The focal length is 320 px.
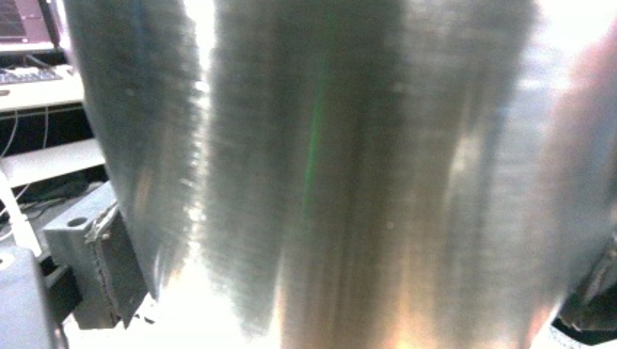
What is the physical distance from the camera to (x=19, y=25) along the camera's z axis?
1471 millimetres

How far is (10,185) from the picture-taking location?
1.513m

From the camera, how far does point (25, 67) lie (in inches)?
58.12

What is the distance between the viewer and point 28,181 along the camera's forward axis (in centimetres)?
155.9

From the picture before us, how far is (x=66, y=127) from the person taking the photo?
1.779 m

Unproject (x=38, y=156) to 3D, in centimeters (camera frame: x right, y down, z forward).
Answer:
(-137.2, -9.4, 159.0)

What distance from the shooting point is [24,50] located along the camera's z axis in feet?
4.834

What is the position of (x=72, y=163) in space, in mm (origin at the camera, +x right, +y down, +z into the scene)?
(-1277, -61, 1689)

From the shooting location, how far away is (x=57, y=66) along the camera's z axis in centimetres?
156.6

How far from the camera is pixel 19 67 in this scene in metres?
1.463

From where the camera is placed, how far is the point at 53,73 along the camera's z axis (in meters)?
1.458
